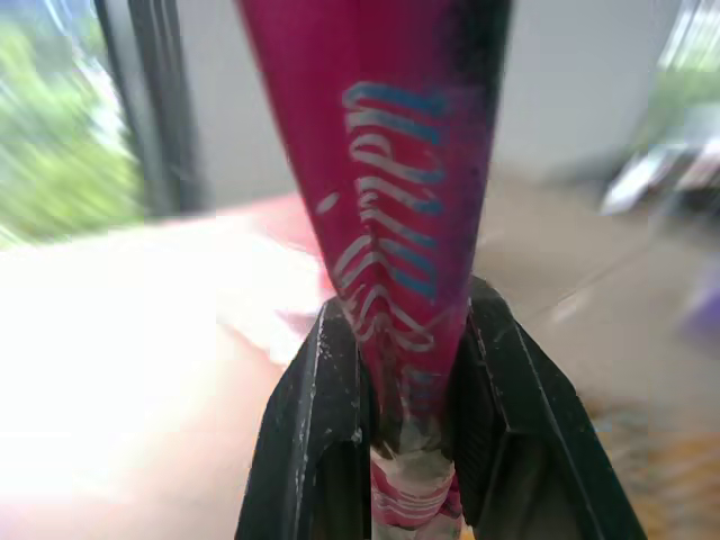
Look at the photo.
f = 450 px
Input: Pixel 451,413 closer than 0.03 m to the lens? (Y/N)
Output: N
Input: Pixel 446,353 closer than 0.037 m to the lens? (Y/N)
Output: N
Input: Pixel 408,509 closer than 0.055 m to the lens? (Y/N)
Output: N
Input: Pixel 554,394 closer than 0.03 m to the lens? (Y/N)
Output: N
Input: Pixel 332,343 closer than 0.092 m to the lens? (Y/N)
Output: Y
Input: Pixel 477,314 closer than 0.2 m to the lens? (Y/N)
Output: Y
